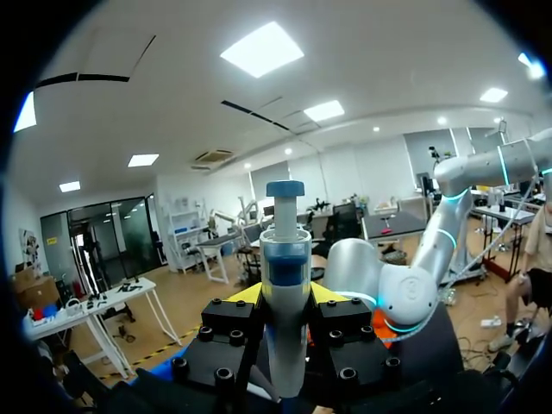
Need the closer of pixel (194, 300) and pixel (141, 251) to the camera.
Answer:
pixel (194, 300)
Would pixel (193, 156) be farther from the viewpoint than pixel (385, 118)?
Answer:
yes
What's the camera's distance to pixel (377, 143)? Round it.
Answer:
4.3 meters
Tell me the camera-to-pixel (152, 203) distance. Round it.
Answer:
4.8 meters
